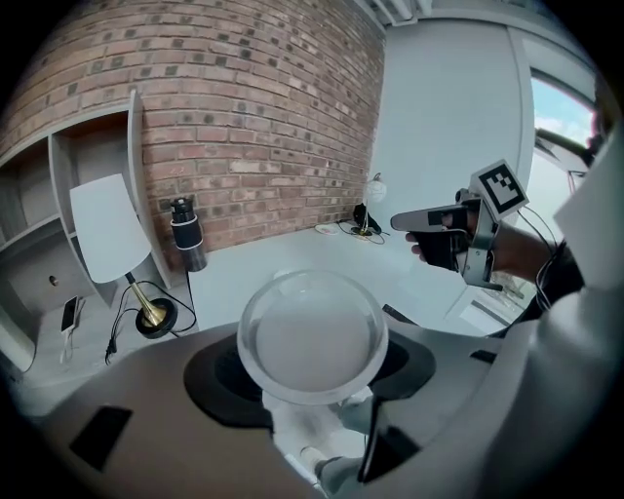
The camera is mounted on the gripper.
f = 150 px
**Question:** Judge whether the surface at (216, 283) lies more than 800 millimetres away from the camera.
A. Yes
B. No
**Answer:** B. No

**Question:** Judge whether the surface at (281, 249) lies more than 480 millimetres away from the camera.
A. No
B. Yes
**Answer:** B. Yes

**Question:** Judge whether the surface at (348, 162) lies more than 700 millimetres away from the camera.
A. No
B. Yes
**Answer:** B. Yes

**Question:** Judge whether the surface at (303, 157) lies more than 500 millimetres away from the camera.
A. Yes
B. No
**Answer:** A. Yes

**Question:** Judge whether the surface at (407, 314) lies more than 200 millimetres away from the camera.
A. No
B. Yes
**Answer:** B. Yes

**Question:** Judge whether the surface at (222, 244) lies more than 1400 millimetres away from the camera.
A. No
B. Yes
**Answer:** A. No

